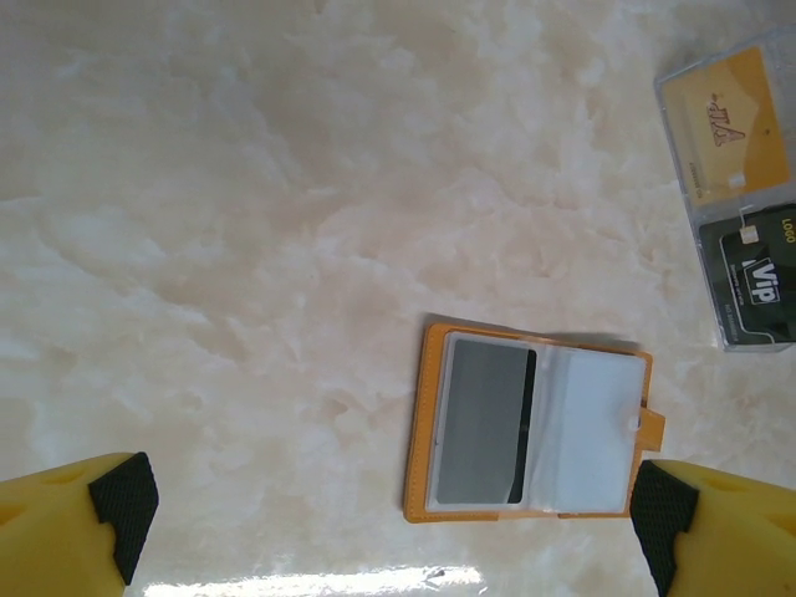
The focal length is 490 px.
Question: The gripper must shift which way to line up with the card holder at (535, 425), left or right?
A) right
B) left
Answer: A

Question: The black card at (753, 273): left or right of the hand?
A) left
B) right
Answer: B

Question: 20 in forward along the gripper axis — would that still leave it short of the black card at (753, 273)?
A) No
B) Yes
Answer: A

Question: How far does the card holder at (535, 425) lie from the point of view of this shot?
A) 11 in
B) 23 in
Answer: A

